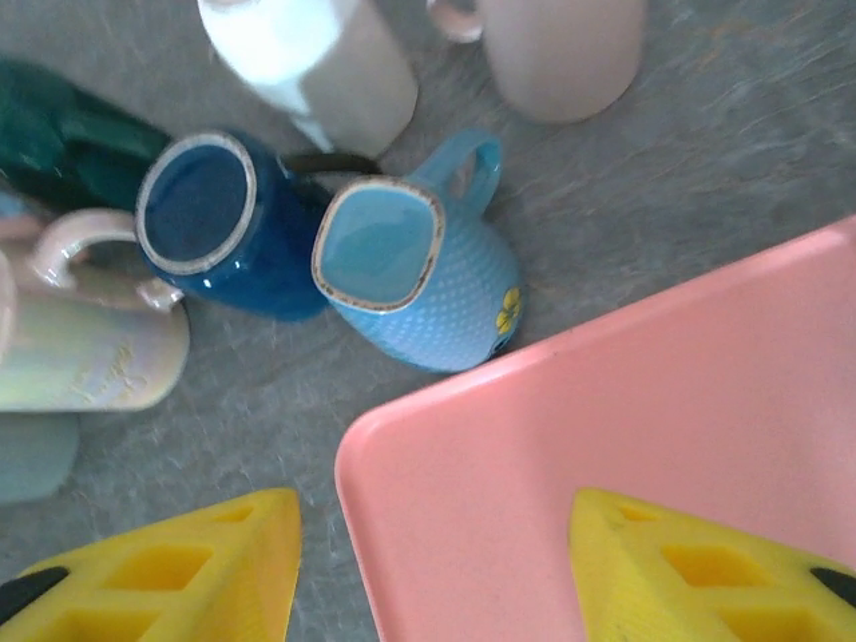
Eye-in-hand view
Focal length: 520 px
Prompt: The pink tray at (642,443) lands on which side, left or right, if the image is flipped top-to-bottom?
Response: Right.

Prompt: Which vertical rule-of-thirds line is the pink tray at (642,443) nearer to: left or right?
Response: Right.

